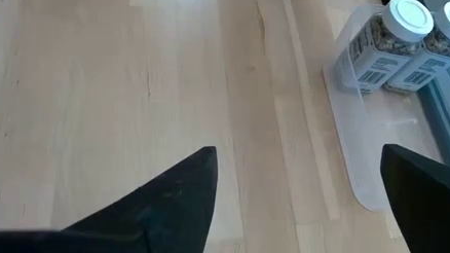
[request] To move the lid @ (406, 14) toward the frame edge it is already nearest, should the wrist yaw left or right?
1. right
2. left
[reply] 2.
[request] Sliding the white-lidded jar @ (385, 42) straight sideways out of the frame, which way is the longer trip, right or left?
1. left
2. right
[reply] 1.
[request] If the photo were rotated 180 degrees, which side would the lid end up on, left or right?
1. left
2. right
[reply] 1.
